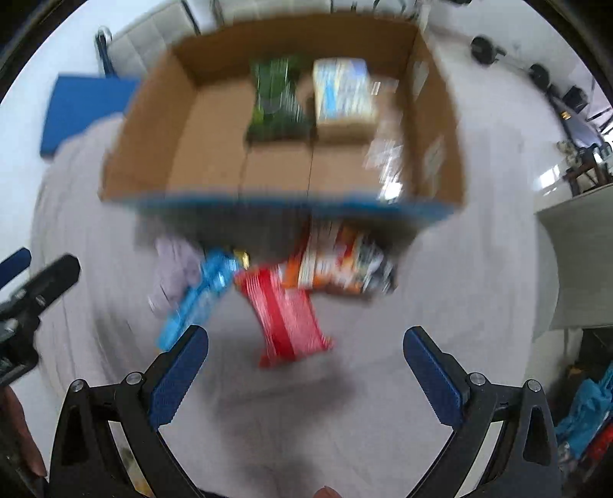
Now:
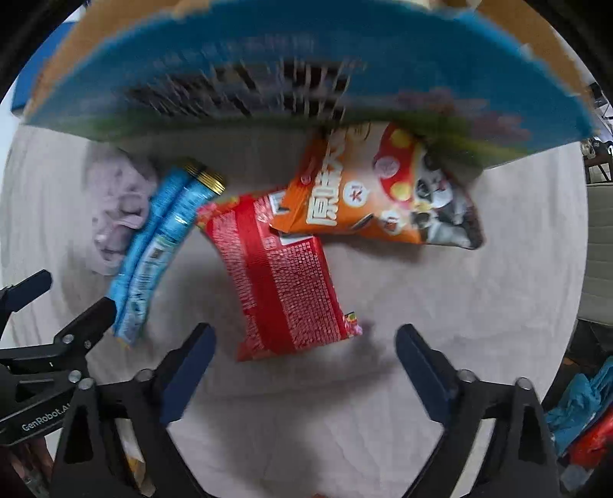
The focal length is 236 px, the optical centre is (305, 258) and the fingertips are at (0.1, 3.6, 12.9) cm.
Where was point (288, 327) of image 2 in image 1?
[291, 342]
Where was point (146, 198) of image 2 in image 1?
[199, 265]
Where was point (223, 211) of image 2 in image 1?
[250, 274]
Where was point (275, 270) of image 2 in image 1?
[282, 309]
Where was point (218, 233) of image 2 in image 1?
[248, 287]
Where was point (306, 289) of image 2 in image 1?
[300, 320]
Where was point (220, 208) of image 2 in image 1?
[248, 273]
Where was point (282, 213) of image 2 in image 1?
[285, 277]
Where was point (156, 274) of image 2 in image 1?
[205, 314]
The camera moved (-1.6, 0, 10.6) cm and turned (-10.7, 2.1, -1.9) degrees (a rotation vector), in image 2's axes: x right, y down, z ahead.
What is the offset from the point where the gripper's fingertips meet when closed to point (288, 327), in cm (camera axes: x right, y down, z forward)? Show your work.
Match in image 1: (291, 342)
Lens distortion: too large to triangulate
Depth by eye ≈ 14.3 cm
Right of the camera = (x - centre x) * depth / focal length = (288 - 305) * 14.3 / 236 = -1.0 cm
Down from the camera = (y - centre y) * depth / focal length = (327 - 258) * 14.3 / 236 = 4.2 cm
From the fingertips = (right, down, depth) - fingertips = (-1.0, 4.2, 14.3) - (0.1, 3.6, 12.9) = (-1.1, 0.6, 1.4) cm
Would the fingertips close on that exact spot? maybe
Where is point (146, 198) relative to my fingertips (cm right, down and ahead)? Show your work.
Match in image 1: (199, 265)
Lens distortion: too large to triangulate
Depth by eye ≈ 13.6 cm
Right of the camera ≈ -11.3 cm
Down from the camera ≈ -4.2 cm
From the fingertips = (right, down, depth) - fingertips = (-11.3, -4.2, 13.6) - (0.1, 3.6, 12.9) = (-11.4, -7.8, 0.7) cm
Would the fingertips close on that exact spot? no
